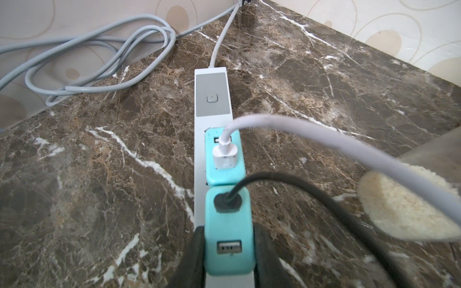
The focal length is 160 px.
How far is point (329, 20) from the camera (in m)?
0.349
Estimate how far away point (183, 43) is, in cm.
29.4
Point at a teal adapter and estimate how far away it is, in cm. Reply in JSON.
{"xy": [229, 241], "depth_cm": 8.1}
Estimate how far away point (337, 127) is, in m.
0.209
